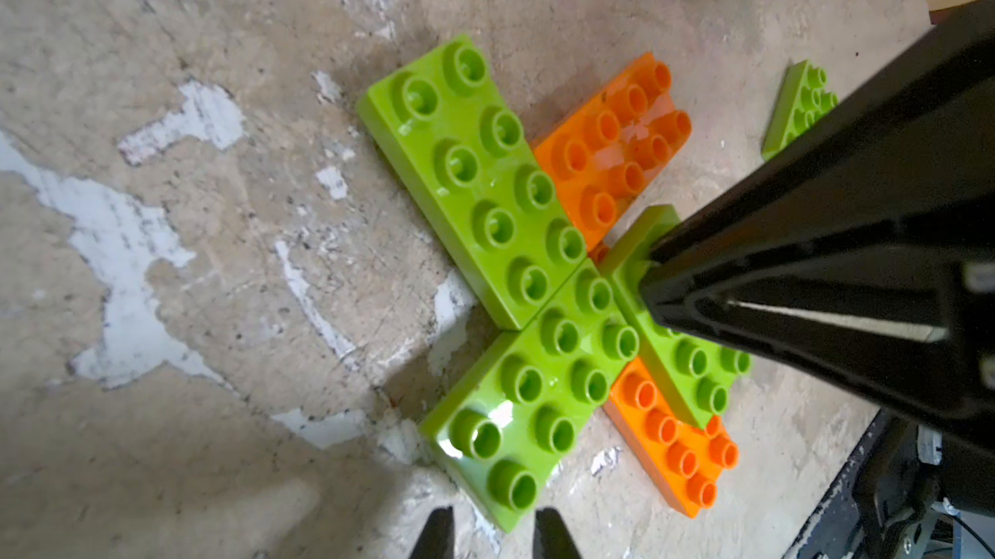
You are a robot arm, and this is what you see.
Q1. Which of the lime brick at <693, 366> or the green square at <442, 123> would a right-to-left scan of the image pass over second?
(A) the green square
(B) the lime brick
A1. (A) the green square

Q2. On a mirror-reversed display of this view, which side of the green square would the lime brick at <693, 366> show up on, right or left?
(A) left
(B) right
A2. (A) left

